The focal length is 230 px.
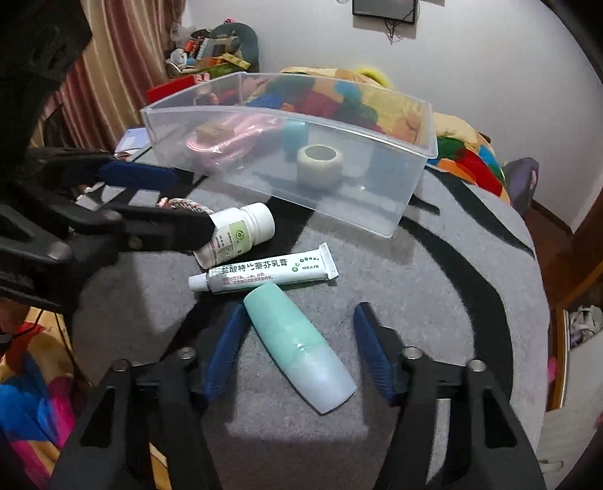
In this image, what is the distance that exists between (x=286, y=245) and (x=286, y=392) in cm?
8.9

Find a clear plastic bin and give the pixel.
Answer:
[410,151]

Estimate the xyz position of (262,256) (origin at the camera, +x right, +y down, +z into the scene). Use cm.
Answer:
(-2.1, 0.4, 14.5)

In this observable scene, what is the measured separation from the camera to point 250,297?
11.6cm

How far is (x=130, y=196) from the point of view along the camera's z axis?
191mm

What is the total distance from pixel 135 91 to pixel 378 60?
1.71 m

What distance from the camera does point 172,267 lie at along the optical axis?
0.14 m

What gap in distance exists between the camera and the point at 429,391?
53 mm

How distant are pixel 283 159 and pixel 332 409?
0.15m

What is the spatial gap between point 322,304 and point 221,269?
5.9 centimetres

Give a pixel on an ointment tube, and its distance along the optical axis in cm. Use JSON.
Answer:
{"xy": [264, 273], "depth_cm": 12.4}

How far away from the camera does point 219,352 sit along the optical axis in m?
0.08

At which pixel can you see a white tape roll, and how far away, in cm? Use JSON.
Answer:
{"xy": [319, 162], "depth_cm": 13.7}

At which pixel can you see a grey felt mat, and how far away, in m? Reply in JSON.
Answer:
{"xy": [434, 300], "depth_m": 0.123}

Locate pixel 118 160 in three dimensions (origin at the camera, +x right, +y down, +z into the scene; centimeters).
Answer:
(-11.6, -5.8, 11.0)

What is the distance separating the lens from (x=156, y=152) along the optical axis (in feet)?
0.67

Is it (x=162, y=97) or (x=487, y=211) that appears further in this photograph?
(x=162, y=97)

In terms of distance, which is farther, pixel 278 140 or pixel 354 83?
pixel 354 83

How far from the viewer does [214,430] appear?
0.08 m

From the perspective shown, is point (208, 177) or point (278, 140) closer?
point (278, 140)

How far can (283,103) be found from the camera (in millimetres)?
258

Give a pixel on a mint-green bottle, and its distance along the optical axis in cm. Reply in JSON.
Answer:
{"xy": [301, 346], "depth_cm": 9.7}
